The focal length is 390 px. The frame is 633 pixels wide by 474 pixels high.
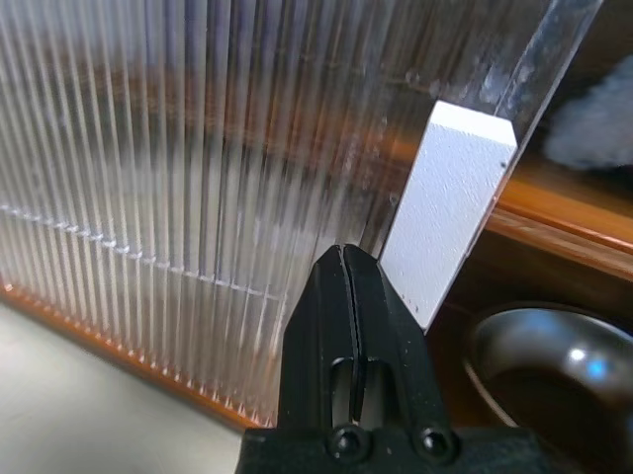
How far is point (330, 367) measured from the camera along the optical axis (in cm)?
7.0

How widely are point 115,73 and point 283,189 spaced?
0.089 metres

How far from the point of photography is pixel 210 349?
23.6cm

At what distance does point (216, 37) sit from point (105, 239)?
138 mm

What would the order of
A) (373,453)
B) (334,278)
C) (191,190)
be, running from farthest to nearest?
(191,190) > (334,278) > (373,453)

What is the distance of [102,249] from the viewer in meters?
0.227

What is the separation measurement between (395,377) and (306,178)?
10.2 centimetres

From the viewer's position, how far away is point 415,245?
0.330 ft

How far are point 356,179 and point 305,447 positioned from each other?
0.102 m

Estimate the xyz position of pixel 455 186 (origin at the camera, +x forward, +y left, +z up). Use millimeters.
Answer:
(91, -33, 12)

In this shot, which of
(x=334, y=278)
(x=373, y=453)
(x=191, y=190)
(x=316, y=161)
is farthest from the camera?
(x=191, y=190)

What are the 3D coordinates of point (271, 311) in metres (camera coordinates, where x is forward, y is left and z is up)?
(0.207, 0.021, -0.040)

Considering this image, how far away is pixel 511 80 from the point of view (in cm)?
10.3

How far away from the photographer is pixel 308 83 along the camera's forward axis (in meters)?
0.140

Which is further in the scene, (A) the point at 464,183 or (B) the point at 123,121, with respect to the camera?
(B) the point at 123,121

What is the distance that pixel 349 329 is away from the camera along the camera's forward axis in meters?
0.075

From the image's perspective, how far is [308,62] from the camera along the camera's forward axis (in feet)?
0.444

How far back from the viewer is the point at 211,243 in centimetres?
21.1

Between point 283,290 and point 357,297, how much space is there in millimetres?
118

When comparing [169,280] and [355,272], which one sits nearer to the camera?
[355,272]

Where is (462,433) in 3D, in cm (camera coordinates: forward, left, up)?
(6.1, -2.4, -3.1)

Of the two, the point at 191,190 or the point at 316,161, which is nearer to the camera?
the point at 316,161

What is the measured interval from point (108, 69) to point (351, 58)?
0.110 m
